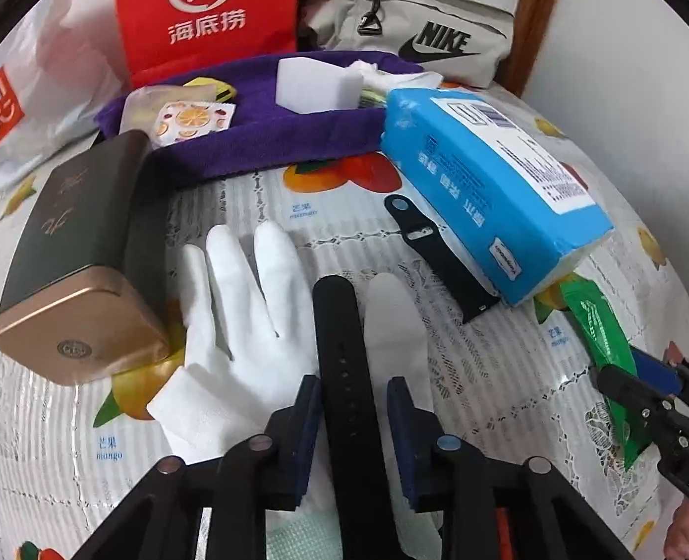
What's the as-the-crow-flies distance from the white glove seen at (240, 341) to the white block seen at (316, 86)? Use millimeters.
210 mm.
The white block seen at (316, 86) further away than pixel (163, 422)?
Yes.
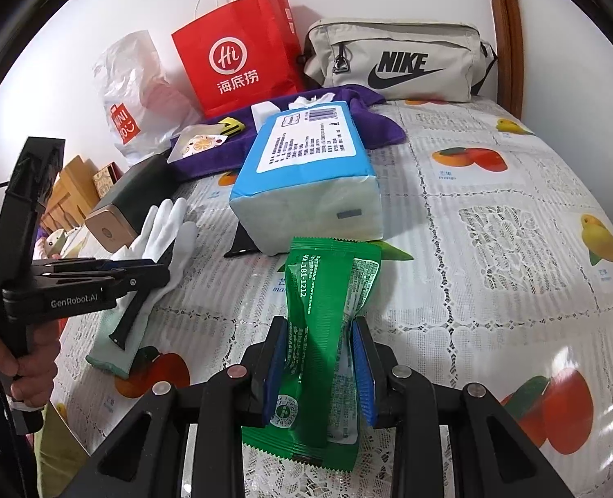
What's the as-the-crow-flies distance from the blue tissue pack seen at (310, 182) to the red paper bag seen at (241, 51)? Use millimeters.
438 mm.
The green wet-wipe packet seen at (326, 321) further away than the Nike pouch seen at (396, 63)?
No.
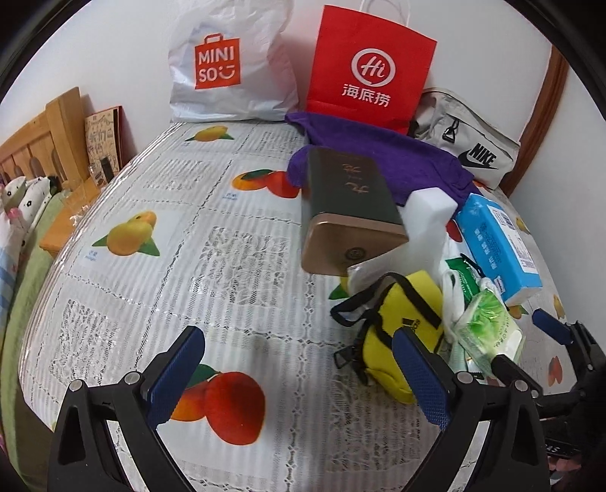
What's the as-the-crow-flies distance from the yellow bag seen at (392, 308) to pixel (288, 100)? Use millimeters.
416 mm.
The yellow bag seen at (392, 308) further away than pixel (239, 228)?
No.
